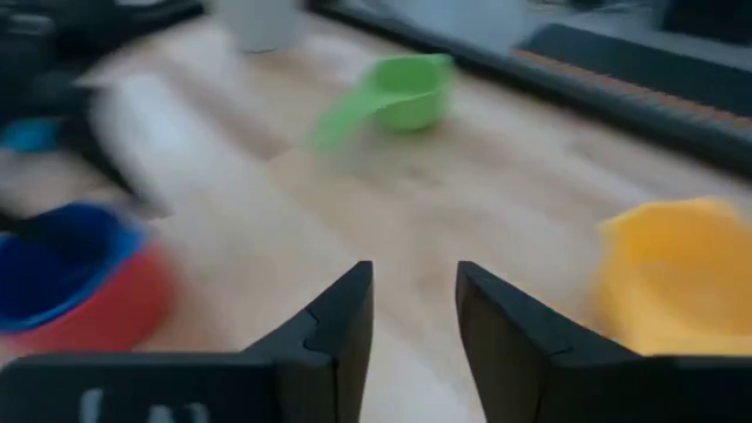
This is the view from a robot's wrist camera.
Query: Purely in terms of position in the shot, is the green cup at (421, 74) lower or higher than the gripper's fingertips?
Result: Higher
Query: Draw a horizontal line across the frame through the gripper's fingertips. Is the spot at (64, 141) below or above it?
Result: Above
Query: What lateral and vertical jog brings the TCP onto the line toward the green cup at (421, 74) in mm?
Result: Right: 25 mm, then up: 54 mm
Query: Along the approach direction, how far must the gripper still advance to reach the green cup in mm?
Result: 272 mm
